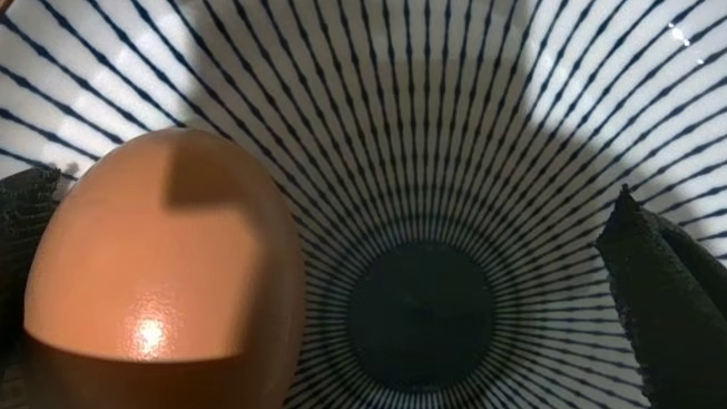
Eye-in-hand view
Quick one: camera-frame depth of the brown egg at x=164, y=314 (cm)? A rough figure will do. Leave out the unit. 9
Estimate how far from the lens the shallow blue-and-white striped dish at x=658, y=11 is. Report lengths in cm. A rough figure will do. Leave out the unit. 15
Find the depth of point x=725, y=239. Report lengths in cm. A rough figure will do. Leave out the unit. 16
